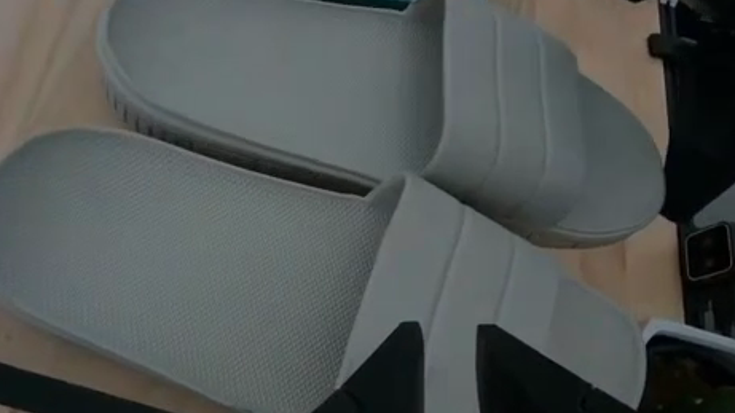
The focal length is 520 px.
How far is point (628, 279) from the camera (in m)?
0.445
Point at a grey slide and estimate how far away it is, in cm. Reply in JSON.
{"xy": [337, 96], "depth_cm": 23.0}
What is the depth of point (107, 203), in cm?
18.5
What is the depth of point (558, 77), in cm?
23.6
